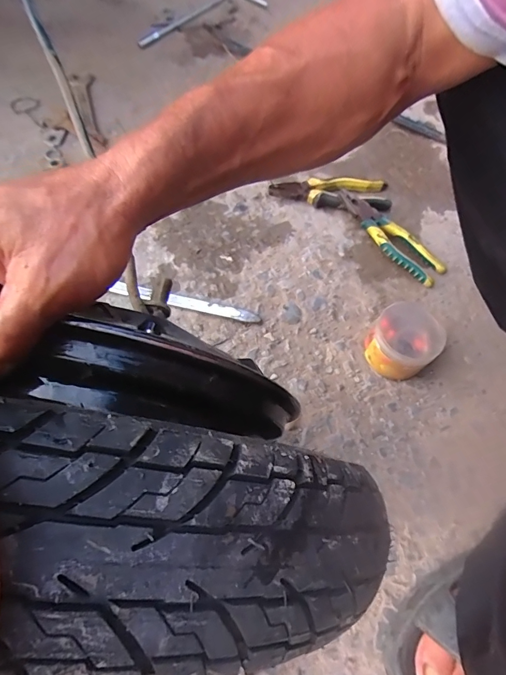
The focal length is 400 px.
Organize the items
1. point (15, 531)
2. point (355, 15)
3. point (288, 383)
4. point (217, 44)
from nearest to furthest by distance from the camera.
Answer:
1. point (15, 531)
2. point (355, 15)
3. point (288, 383)
4. point (217, 44)

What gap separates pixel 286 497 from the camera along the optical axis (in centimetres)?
14.4

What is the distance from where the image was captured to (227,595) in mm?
121

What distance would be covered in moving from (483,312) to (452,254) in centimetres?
10.7

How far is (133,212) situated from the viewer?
0.675 ft

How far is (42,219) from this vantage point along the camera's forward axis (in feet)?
0.59

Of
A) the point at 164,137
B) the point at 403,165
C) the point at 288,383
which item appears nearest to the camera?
the point at 164,137

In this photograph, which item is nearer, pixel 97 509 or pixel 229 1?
pixel 97 509

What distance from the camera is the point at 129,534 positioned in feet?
0.37

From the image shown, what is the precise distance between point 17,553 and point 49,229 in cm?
13.3

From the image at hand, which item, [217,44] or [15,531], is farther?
[217,44]

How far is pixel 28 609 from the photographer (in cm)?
10.2

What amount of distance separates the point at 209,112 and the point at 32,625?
0.23m

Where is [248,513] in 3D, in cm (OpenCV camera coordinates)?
(-0.1, 5.8, 13.2)

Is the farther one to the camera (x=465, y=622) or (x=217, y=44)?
(x=217, y=44)

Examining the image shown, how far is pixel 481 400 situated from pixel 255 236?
39.5cm

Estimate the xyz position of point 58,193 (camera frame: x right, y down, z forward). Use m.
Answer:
(-0.092, -0.068, 0.187)

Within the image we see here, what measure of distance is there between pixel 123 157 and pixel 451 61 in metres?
0.23

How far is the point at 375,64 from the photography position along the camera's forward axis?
0.26 metres

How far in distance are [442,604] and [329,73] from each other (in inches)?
18.54

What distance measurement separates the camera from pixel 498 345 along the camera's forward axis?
0.56 meters

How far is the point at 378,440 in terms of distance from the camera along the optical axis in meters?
0.50

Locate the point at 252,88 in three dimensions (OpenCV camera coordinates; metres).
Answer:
(0.000, -0.145, 0.233)
